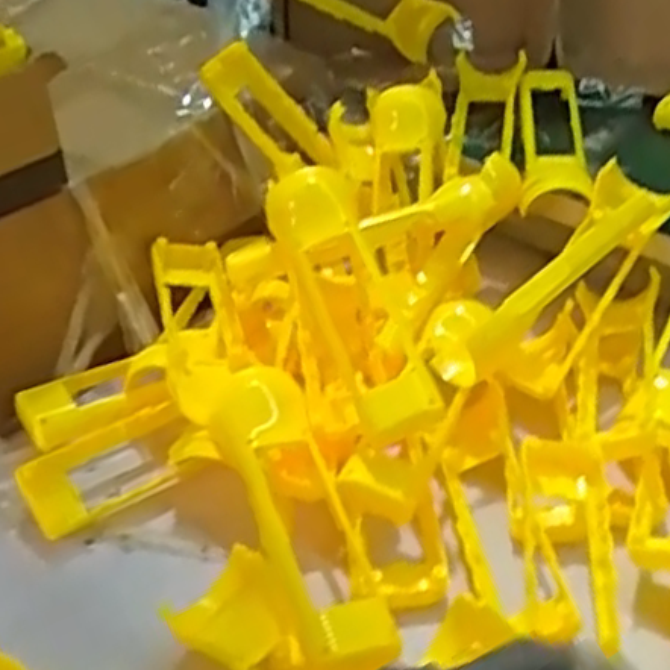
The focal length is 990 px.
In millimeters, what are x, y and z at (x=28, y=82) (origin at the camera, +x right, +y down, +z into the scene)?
(-164, -135, 536)

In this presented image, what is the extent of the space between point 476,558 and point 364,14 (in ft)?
1.496

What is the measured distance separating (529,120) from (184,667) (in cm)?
45.5

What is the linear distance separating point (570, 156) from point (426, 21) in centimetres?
19.7

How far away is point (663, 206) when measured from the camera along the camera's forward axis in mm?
600

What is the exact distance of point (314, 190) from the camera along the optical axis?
0.554 m

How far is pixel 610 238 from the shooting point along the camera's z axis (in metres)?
0.575

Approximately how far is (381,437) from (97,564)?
0.516 ft

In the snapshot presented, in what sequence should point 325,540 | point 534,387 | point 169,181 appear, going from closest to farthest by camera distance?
point 325,540
point 534,387
point 169,181

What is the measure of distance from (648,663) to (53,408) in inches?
13.60

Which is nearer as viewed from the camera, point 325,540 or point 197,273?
point 325,540

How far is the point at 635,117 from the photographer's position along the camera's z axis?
0.744 meters

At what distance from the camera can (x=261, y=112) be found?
68.3 centimetres

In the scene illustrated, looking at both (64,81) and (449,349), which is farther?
(64,81)

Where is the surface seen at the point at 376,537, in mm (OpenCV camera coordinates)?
(22, 105, 515)

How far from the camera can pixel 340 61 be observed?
2.716 feet

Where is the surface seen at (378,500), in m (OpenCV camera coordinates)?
(0.022, 0.083, 0.494)

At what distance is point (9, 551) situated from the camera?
0.519 m

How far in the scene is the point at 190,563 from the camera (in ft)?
1.671

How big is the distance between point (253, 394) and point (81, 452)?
0.108m

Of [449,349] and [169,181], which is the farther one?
[169,181]

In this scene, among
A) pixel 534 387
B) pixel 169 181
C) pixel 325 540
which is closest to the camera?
pixel 325 540

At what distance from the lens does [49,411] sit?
22.14 inches
